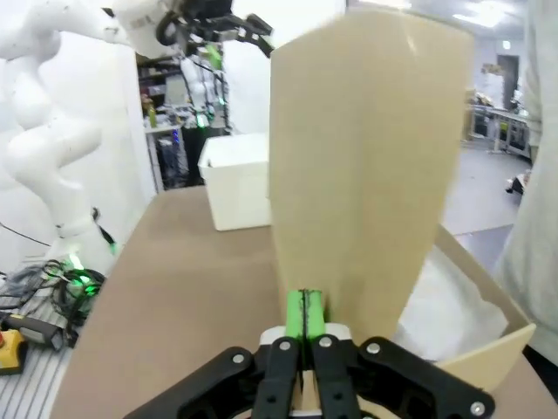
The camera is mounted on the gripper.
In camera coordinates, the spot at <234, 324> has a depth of 409 millimetres.
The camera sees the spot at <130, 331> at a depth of 399 millimetres.
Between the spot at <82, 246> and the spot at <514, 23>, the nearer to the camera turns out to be the spot at <82, 246>.
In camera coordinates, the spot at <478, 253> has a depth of 2031 millimetres.
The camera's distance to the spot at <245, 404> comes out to 116 millimetres.
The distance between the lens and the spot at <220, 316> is 424 millimetres.
